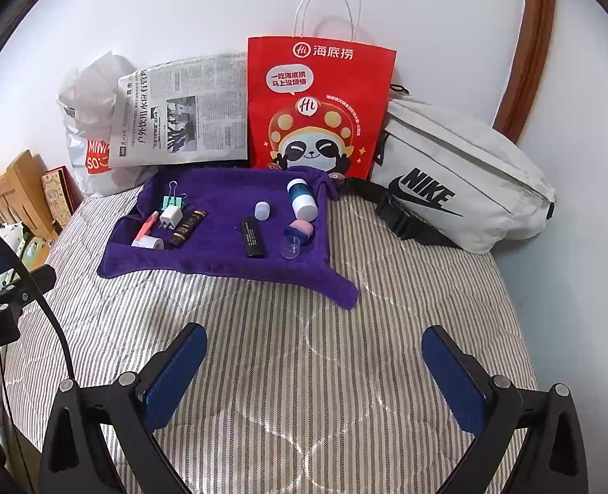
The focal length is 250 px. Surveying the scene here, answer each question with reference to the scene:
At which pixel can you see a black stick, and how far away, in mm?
[252,236], 360 mm

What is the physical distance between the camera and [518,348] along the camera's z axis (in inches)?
10.31

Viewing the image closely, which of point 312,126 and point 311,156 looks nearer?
point 312,126

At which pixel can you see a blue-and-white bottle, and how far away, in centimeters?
(302, 200), 38.5 centimeters

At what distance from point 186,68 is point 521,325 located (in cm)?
83.6

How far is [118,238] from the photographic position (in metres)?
0.324

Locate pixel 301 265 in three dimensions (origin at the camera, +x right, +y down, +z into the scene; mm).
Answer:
(-3, 22, 305)

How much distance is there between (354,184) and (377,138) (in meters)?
0.096

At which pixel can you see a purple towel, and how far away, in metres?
(211, 265), 0.309 metres

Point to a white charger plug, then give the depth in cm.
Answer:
[170, 216], 36.4 cm

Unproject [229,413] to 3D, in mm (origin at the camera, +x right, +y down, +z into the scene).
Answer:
(-79, 171, 213)

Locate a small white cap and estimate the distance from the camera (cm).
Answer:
(262,210), 38.8 cm

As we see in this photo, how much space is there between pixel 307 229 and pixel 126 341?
0.984 feet

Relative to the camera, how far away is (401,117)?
0.353 metres

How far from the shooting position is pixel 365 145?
0.415 metres

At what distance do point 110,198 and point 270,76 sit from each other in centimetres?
42.6

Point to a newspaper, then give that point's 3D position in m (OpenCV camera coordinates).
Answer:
(182, 113), at (-0.219, -0.239, 0.371)

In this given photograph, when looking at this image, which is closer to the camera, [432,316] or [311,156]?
[432,316]

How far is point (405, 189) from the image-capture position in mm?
414

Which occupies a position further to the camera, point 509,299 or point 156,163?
point 156,163

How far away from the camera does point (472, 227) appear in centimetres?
34.9

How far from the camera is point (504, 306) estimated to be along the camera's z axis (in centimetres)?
31.4

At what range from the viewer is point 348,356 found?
26.6 centimetres
